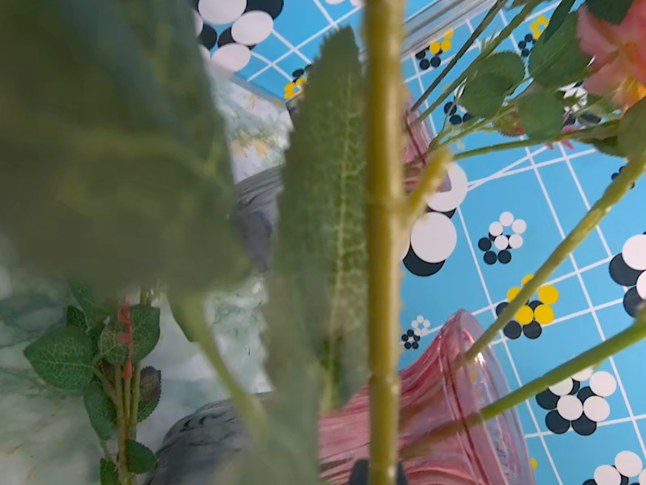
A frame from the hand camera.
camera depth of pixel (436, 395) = 0.187 metres
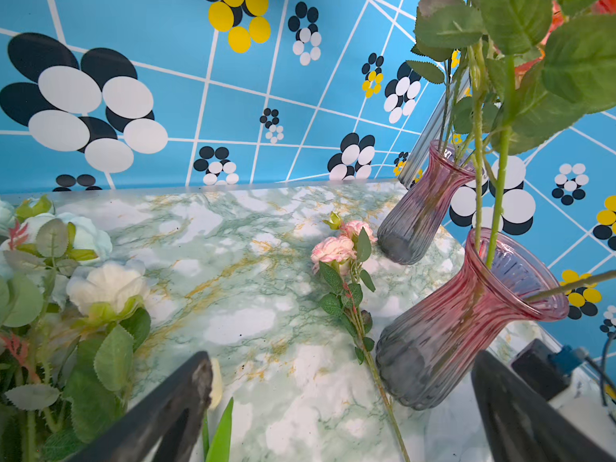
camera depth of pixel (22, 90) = 0.351 metres
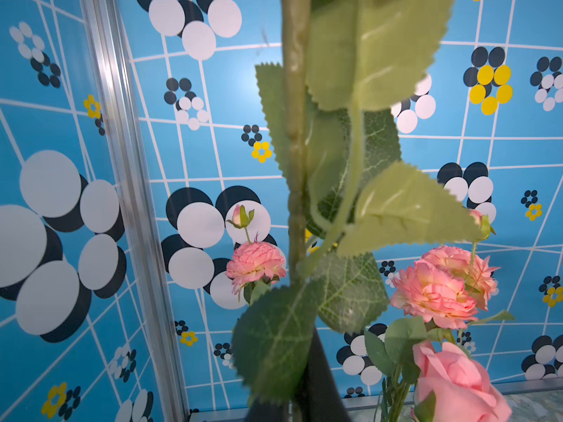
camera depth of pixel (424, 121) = 0.446 metres
